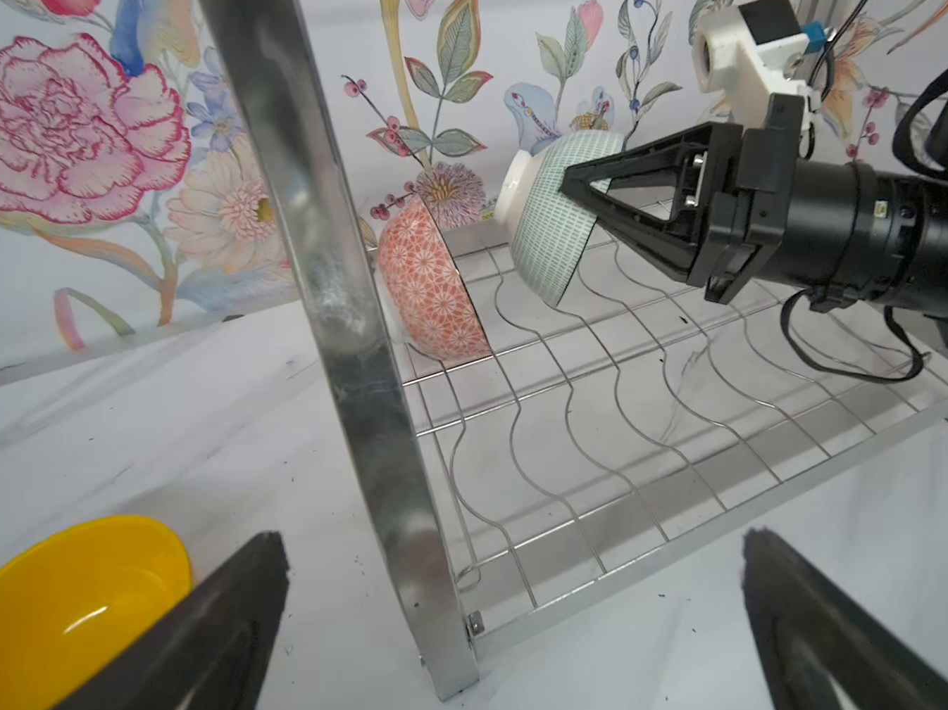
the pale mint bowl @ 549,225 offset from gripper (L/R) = right 0.022 metres
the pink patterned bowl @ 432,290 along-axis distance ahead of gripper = 0.195 metres
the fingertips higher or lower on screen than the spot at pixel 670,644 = higher
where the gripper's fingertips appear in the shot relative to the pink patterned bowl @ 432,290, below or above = below
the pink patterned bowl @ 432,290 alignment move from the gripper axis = left 0.047 metres, down 0.039 metres
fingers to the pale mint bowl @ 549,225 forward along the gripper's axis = 0.192 metres
